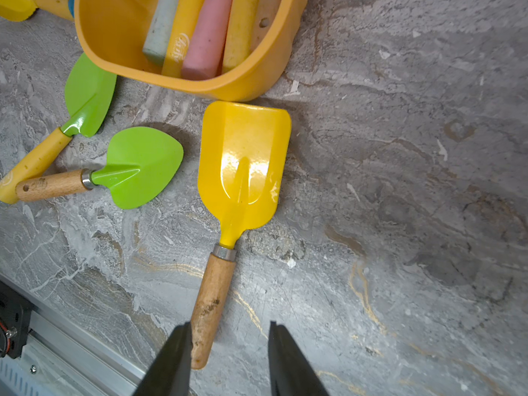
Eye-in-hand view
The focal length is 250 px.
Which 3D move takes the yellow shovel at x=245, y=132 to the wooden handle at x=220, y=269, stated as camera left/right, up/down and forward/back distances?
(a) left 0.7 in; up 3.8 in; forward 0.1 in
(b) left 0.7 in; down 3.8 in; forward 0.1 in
b
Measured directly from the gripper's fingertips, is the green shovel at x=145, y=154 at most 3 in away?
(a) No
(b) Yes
a
